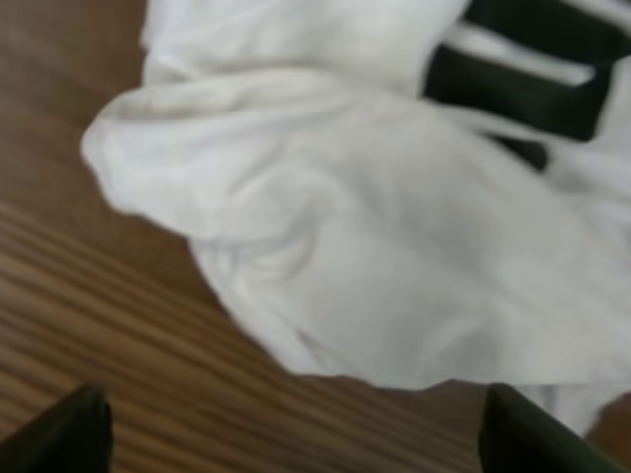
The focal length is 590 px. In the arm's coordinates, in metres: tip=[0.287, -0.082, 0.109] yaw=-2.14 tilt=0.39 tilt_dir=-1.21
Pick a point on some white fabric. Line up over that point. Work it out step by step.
White fabric: pixel (417, 267)
Going straight down, the gripper lands at: (219, 253)
Gap right in the picture ~ 0.078 m
Gap up in the picture ~ -0.009 m
Picture right, in the arm's axes = (cos(yaw), sin(yaw)) = (cos(-2.14), sin(-2.14)) = (-0.539, -0.842)
Picture up, in the arm's axes = (-sin(yaw), cos(yaw)) = (0.842, -0.539)
Move = gap right * picture right + gap up * picture up = 0.078 * (-0.539, -0.842) + (-0.009) * (0.842, -0.539) = (-0.050, -0.061) m
Goal = tip + move = (0.287, -0.082) + (-0.050, -0.061) = (0.237, -0.143) m
Length of the move = sqrt((-0.050)**2 + (-0.061)**2) = 0.079 m
Already lined up (within 0.02 m)? 0.079 >= 0.02, so no
